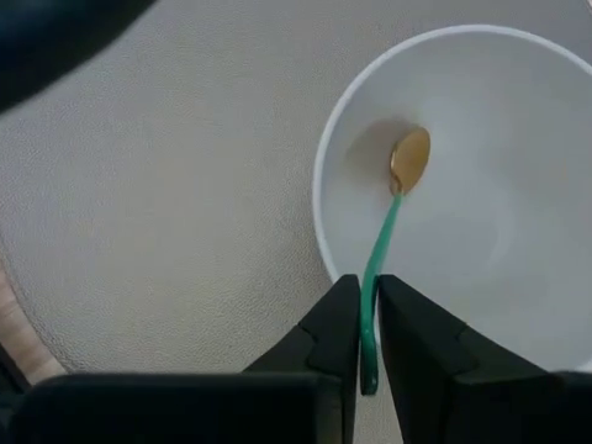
- The surface at [279, 265] and the surface at [433, 403]: which is further from the camera?
- The surface at [279, 265]
- Depth to the spoon at [407, 157], please.
- 216 mm
- i need the depth for the surface at [400, 247]
- 224 mm
- Find the depth of the surface at [405, 374].
- 79 mm
- Tell me the distance from the camera to the surface at [144, 47].
- 236 mm
- What is the distance between the camera and the surface at [213, 302]?
- 218 mm
